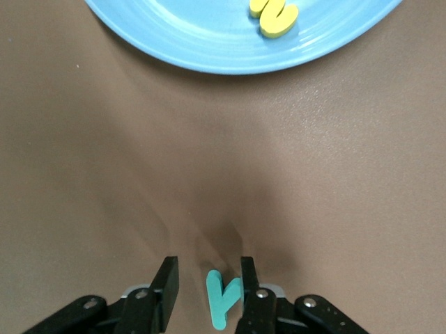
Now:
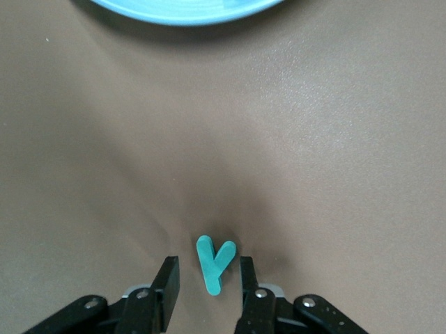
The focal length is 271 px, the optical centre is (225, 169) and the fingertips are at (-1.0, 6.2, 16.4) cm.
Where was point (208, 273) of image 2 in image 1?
[215, 308]
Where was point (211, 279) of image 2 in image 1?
[218, 315]
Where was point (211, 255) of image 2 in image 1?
[220, 291]
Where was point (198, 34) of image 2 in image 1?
[228, 81]
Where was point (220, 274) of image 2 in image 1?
[227, 310]
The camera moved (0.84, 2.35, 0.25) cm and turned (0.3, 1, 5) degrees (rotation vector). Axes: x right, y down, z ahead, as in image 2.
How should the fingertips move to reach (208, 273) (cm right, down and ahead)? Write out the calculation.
Same point in image 1: (215, 308)
Lens distortion: small
Without the rotation = (215, 308) rotated by (-0.3, -1, -5) degrees = (222, 310)
Disparity in y = 310 - 273 = 37 px
Pixels from centre = 310 - 169 = 141 px
Depth = (focal length × move down - pixels from centre × move ahead) / disparity = (271 × 2.35 - 141 × 0.25) / 37 = (636.85 - 35.25) / 37 = 601.6 / 37 = 16.3 cm
Right of the camera = (x - centre x) × depth / focal length = (208 - 225) × 16.3 / 271 = -1.0 cm
Down from the camera = (y - centre y) × depth / focal length = (273 - 169) × 16.3 / 271 = 6.3 cm
Offset = (right, down, depth) - fingertips = (-1.0, 6.3, 16.3) - (-1.0, 6.2, 16.4) = (0.0, 0.1, -0.1) cm
Would closing now pinch that exact spot? yes
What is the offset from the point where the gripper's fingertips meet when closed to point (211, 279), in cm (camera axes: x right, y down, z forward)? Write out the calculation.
Same point in image 1: (218, 315)
Lens distortion: small
Without the rotation = (218, 315) rotated by (-0.3, -1, -5) degrees = (226, 317)
Disparity in y = 317 - 279 = 38 px
Pixels from centre = 317 - 169 = 148 px
Depth = (focal length × move down - pixels from centre × move ahead) / disparity = (271 × 2.35 - 148 × 0.25) / 38 = (636.85 - 37) / 38 = 599.85 / 38 = 15.8 cm
Right of the camera = (x - centre x) × depth / focal length = (211 - 225) × 15.8 / 271 = -0.8 cm
Down from the camera = (y - centre y) × depth / focal length = (279 - 169) × 15.8 / 271 = 6.4 cm
Offset = (right, down, depth) - fingertips = (-0.8, 6.4, 15.8) - (-1.0, 6.2, 16.4) = (0.2, 0.2, -0.6) cm
Would closing now pinch that exact spot? yes
